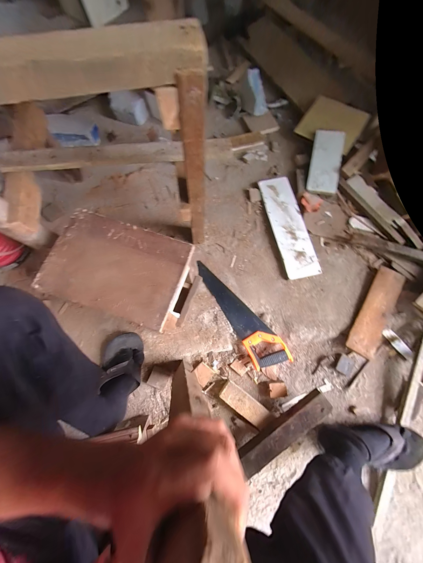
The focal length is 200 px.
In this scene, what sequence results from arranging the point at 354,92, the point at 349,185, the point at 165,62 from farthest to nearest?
the point at 354,92 → the point at 349,185 → the point at 165,62

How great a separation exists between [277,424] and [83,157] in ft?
2.812

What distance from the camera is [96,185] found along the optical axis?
0.811 metres

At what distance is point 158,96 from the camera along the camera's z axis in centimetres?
27.5

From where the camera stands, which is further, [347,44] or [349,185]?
[347,44]

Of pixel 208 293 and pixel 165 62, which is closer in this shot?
pixel 165 62

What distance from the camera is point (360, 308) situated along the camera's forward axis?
676mm

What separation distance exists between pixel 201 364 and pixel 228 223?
0.504m

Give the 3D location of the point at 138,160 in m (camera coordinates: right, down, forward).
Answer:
(-0.186, -0.310, 0.520)

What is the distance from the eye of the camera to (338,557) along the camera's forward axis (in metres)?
0.259

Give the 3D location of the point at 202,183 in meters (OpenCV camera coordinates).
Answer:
(-0.019, -0.213, 0.439)

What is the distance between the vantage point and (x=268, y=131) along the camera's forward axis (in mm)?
884

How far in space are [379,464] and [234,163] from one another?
108.7 cm

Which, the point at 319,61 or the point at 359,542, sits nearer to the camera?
the point at 359,542

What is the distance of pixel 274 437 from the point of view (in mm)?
550

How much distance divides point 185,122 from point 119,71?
0.100 metres

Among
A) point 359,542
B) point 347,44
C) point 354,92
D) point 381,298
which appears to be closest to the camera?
point 359,542

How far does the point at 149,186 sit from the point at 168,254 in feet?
1.563

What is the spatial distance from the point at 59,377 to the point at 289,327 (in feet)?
2.019

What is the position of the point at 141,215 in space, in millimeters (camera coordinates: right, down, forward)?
(-265, -251, 765)

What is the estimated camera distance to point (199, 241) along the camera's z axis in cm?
71.3

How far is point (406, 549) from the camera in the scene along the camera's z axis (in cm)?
56.0

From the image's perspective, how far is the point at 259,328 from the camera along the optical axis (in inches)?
26.11
